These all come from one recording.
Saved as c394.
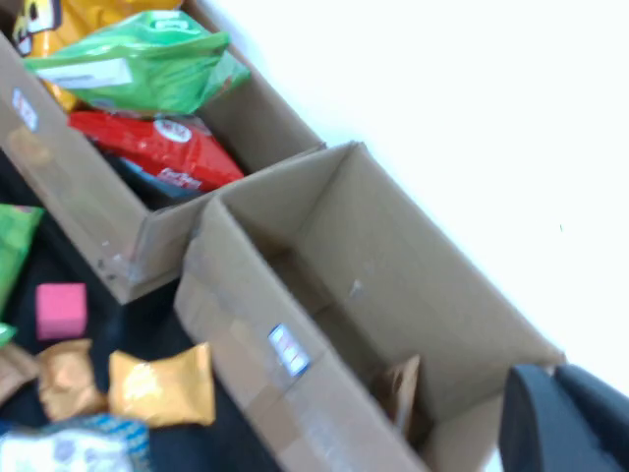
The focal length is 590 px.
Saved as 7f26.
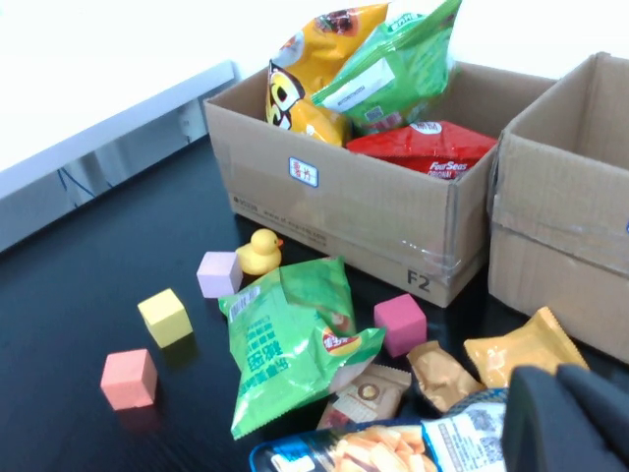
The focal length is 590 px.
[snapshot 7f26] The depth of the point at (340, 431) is 44.2 cm.
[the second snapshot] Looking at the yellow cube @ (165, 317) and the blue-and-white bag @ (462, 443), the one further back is the yellow cube.
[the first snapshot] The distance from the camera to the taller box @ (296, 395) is 46.3 cm.
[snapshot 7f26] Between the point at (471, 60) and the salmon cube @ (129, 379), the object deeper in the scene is the point at (471, 60).
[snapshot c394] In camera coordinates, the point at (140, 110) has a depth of 48.0 cm.
